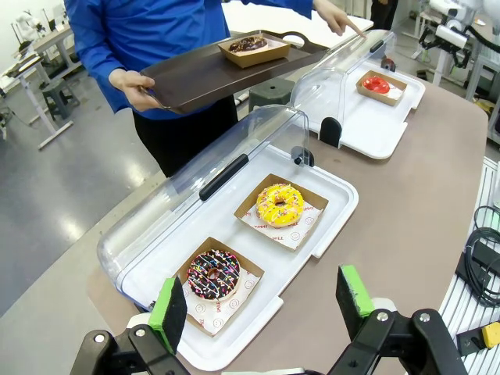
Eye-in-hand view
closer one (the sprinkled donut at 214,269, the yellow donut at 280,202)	the sprinkled donut
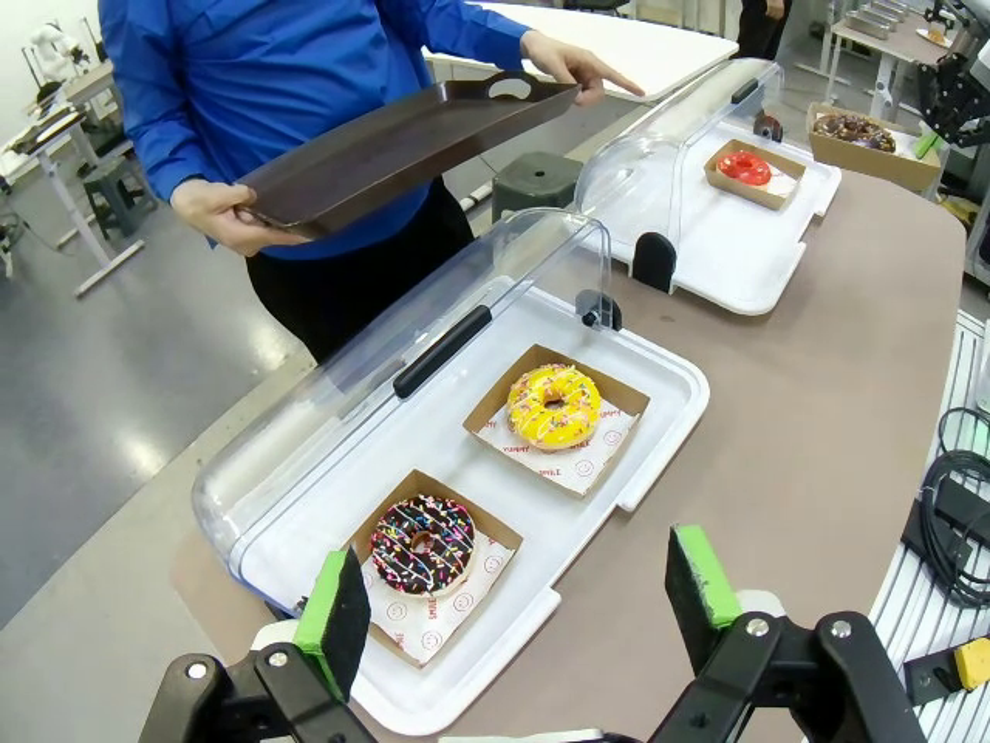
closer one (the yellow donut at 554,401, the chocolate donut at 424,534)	the chocolate donut
